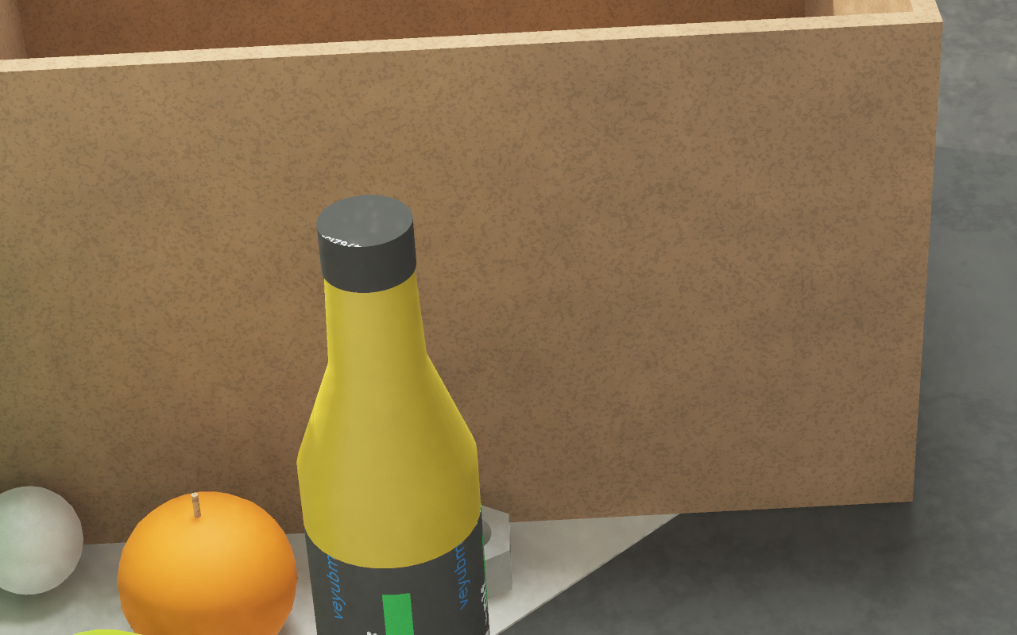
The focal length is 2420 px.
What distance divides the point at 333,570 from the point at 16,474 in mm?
218

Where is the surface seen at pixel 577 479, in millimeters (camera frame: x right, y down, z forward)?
(28, 65, 974)

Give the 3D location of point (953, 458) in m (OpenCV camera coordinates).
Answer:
(0.186, 0.059, 1.009)

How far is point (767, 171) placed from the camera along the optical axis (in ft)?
2.93

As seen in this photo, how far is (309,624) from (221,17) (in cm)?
36.1

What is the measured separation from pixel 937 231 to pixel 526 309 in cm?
30.2

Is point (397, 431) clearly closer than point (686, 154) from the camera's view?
Yes

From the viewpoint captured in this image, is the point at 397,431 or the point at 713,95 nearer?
the point at 397,431

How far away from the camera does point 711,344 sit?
3.077 ft

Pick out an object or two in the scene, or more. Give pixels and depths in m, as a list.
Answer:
- ball [36, 540]: 0.937 m

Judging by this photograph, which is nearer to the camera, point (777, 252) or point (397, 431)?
point (397, 431)

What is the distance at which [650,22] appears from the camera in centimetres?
118.4

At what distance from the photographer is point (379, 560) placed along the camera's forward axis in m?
0.79

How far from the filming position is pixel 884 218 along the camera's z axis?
2.976 feet

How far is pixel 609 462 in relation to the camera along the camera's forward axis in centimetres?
97.0

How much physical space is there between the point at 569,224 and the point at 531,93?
0.06 meters

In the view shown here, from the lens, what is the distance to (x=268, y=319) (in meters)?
0.93

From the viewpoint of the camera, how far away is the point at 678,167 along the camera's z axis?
892 mm
